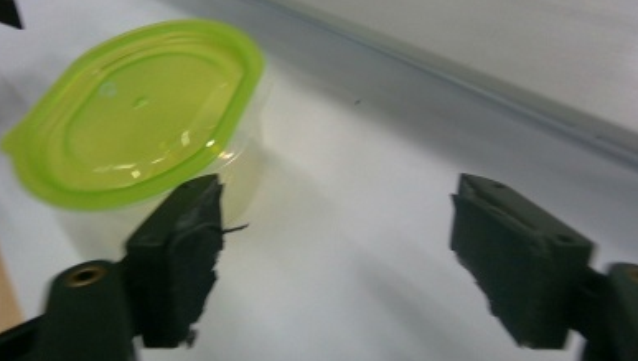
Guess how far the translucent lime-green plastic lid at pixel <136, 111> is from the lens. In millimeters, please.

about 154 millimeters

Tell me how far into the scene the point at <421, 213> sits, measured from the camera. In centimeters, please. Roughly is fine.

about 17 centimeters

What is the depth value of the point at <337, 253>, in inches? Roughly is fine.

about 6 inches

